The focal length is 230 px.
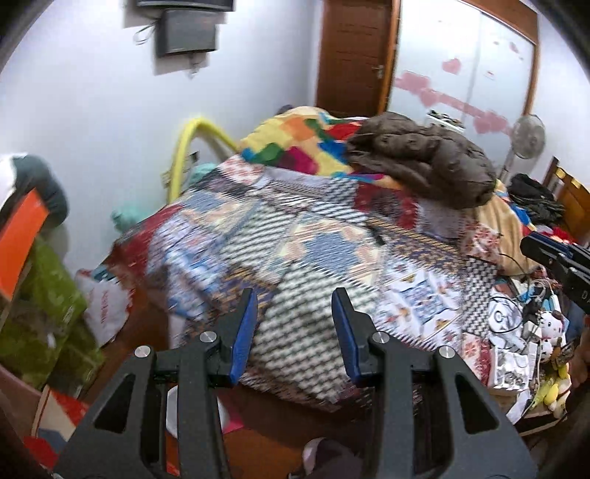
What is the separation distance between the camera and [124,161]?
0.849 metres

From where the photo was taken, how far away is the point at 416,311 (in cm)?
39.2

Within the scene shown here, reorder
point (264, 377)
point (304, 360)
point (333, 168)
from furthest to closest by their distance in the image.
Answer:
point (333, 168)
point (264, 377)
point (304, 360)

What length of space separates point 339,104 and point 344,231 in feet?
8.771

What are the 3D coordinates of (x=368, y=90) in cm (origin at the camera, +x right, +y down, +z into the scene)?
(89.4, -182.2, 225.9)

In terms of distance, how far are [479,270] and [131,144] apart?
1526mm

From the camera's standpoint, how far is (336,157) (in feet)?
2.689

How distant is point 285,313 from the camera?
40.3 centimetres

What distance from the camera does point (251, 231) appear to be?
540mm

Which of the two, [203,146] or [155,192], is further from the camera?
[203,146]

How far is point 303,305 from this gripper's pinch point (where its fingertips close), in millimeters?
290

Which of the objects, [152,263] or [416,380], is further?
[152,263]

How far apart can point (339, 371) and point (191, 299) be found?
1.058 ft

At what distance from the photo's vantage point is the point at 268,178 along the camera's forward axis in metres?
0.817

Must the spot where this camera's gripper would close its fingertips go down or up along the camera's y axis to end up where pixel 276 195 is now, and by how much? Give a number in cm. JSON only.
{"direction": "up", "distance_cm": 15.9}

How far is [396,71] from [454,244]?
191.9 cm

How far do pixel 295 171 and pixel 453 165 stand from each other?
20.94 inches

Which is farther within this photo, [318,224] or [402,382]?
[318,224]

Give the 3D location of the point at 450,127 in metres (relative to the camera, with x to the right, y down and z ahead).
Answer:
(1.273, -0.910, 1.380)

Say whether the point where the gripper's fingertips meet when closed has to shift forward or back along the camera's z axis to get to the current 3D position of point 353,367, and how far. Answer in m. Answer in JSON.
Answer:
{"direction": "back", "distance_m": 0.061}

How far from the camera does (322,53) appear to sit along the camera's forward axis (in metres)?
2.148

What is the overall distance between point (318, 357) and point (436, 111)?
7.540 ft

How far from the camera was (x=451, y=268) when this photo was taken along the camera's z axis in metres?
0.471

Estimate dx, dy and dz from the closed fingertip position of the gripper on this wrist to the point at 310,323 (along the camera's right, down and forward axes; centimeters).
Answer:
(2.8, 12.4, 26.7)

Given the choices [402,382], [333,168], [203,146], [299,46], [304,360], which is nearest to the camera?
[402,382]

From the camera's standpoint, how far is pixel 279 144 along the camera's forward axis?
0.826 metres

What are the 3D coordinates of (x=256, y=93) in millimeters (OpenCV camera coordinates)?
(-334, -1236, 1630)
